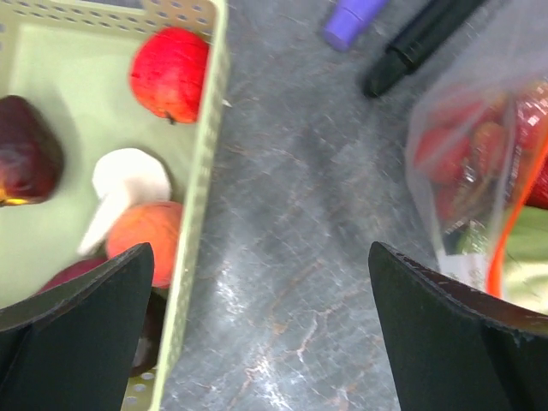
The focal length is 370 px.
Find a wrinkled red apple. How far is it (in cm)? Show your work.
Pixel: (7, 153)
Edge pixels: (6, 97), (9, 205)
Size in pixels = sqrt((9 - 6)^2 + (205 - 97)^2) = 108 px
Real size ≈ 8.1 cm
Depth = focal length * real size / size in pixels = 370 * 8.1 / 108 = 27.8 cm
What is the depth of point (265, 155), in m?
0.316
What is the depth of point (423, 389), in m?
0.099
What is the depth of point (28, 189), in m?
0.275
